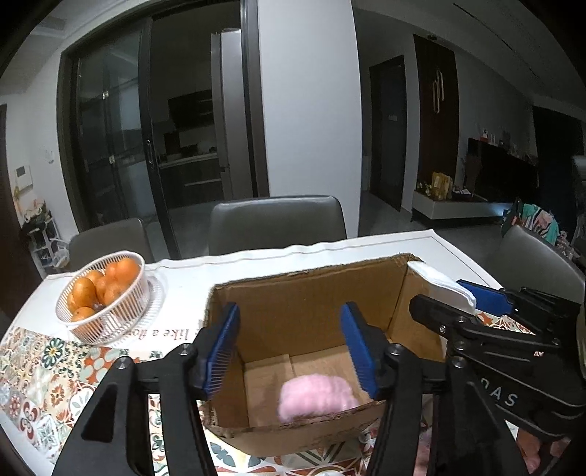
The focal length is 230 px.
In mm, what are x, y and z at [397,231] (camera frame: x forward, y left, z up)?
(2189, -1126, 188)

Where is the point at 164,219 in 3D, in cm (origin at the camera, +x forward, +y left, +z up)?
(138.0, 86.9, 20.2)

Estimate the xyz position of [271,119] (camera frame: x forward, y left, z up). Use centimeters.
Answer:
(109.4, 10.4, 71.4)

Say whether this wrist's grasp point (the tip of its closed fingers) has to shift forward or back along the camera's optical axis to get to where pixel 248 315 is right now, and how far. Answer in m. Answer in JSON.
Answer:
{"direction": "forward", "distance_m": 0.104}

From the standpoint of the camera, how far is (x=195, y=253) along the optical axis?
192.4cm

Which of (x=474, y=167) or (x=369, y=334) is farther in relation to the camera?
(x=474, y=167)

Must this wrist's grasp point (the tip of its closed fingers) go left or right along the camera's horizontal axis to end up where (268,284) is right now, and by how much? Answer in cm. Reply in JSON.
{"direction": "left", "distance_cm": 2.1}

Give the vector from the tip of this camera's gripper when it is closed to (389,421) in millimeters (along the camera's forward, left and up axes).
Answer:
(-80, -31, -19)

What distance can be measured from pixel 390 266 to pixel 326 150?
3.770ft

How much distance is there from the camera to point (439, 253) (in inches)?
19.64

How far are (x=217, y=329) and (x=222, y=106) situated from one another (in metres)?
1.518

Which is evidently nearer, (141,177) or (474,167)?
(141,177)

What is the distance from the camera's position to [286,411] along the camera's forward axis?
0.577 feet

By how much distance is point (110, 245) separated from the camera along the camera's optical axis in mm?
526

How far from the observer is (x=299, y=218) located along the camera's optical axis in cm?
58.6

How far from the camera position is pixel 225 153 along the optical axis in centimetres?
136.7

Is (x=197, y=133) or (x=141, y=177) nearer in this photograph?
(x=141, y=177)

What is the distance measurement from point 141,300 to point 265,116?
1.107 metres

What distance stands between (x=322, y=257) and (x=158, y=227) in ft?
4.541

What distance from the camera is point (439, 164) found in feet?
6.793

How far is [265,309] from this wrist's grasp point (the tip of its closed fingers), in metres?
0.112

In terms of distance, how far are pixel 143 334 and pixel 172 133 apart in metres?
3.531

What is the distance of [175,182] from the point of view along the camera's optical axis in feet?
9.476

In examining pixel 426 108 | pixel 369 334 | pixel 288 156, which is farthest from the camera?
pixel 426 108

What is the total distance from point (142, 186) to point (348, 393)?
1.621m

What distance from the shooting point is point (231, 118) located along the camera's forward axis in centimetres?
120.4

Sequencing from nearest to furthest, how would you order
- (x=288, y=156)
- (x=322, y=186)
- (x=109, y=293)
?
1. (x=109, y=293)
2. (x=288, y=156)
3. (x=322, y=186)
